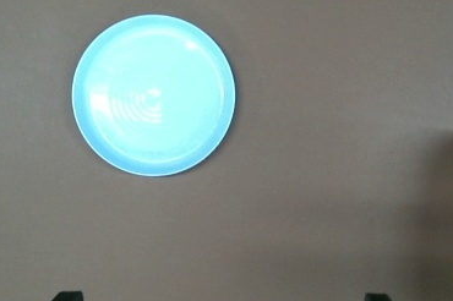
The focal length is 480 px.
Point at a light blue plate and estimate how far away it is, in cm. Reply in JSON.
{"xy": [153, 81], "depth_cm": 55.5}
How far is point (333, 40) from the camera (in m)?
0.581
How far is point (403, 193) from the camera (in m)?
0.585
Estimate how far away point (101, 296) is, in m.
0.551
